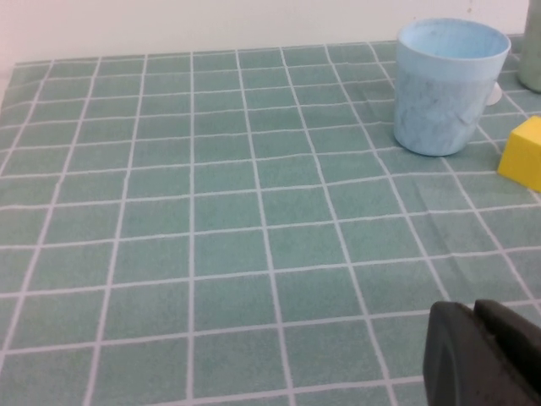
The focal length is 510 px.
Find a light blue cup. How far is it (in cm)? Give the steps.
Pixel: (448, 84)
Edges: (409, 150), (463, 21)
Span in the image = √((463 - 409)² + (150 - 21)²) = 140 px
Actual span ≈ 10.6 cm
Depth = focal length · actual span / span in the image = 510 · 10.6 / 140 = 38.6 cm
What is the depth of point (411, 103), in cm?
38.3
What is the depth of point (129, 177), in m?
0.391
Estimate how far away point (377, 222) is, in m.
0.347
